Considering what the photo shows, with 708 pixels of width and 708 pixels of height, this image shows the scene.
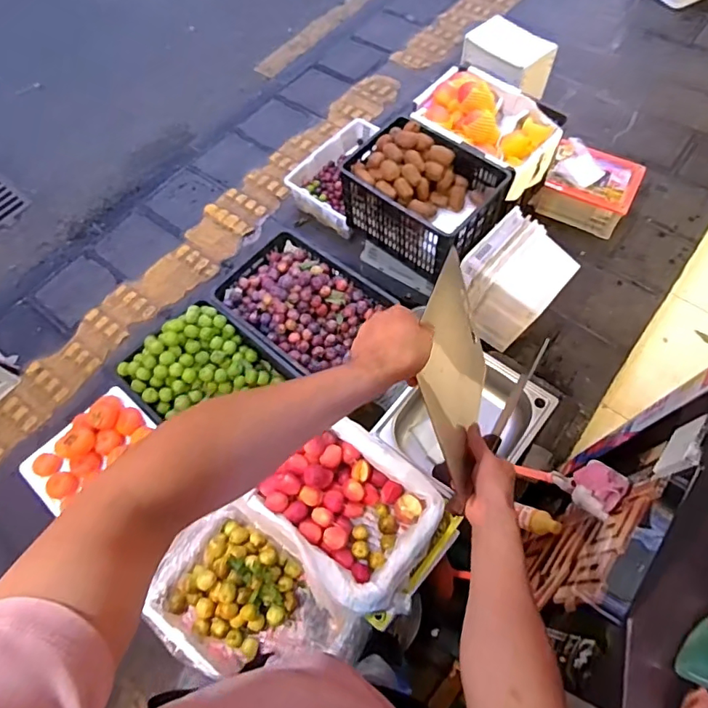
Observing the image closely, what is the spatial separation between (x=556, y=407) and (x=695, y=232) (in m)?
1.081

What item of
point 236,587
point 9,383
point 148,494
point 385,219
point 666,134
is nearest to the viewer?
point 148,494

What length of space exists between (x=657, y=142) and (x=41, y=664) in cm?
254.6

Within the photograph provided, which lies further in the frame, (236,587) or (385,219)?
(385,219)

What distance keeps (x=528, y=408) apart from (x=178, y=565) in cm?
96.3

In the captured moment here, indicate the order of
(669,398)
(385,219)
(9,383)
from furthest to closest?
1. (9,383)
2. (385,219)
3. (669,398)

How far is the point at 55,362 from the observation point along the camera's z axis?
74.37 inches

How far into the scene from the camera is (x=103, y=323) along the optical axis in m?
1.948

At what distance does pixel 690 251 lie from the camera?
182.5 cm

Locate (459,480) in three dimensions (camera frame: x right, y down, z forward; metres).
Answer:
(0.134, 0.161, 0.630)

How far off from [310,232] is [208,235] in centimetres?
45.2

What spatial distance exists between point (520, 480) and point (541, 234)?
2.440 ft

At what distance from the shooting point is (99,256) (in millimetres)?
2155

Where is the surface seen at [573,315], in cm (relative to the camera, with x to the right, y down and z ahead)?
(74.4, -13.0, 168.1)

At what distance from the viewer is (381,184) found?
1596 millimetres

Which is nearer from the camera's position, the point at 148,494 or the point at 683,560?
the point at 148,494

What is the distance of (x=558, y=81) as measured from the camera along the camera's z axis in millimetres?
2312

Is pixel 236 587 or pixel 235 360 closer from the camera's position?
pixel 236 587

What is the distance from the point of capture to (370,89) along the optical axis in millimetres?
2391

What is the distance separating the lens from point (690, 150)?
2.026 m

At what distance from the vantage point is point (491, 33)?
6.814 feet

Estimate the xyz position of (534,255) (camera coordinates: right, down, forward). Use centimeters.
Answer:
(54.1, -29.5, 148.3)

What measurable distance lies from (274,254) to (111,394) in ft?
2.051
